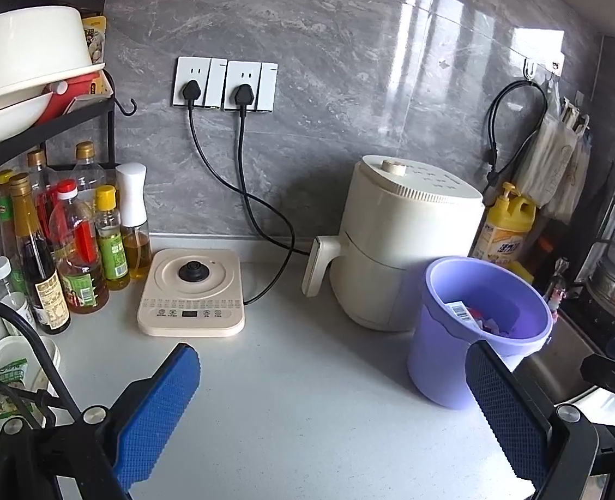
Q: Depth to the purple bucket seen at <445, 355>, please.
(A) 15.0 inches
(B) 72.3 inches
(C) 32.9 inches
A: A
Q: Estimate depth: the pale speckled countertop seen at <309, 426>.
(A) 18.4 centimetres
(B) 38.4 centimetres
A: B
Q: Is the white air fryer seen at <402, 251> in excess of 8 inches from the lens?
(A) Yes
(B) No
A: A
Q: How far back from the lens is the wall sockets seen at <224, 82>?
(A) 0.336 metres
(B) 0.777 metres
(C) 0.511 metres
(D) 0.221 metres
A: C
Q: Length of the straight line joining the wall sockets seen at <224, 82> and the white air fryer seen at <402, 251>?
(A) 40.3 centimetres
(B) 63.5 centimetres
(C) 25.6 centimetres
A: A
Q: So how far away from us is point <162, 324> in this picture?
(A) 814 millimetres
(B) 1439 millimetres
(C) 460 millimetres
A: C
